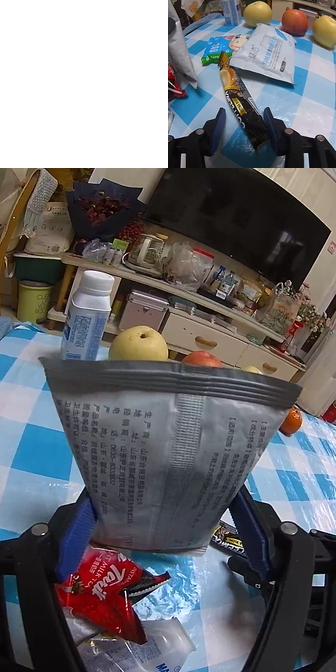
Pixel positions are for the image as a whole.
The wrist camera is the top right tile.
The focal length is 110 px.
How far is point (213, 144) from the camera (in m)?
0.07
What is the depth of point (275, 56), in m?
0.15
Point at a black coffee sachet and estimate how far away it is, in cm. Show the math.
Location: (240, 97)
Endpoints: (230, 106), (250, 95)
Span in the image = √((250 - 230)² + (106 - 95)²) = 23 px
True span ≈ 2.8 cm
Distance from the camera = focal length × true span / span in the image = 110 × 2.8 / 23 = 13.4 cm
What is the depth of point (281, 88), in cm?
14.8
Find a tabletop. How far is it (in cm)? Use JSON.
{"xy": [325, 108], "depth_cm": 11.9}
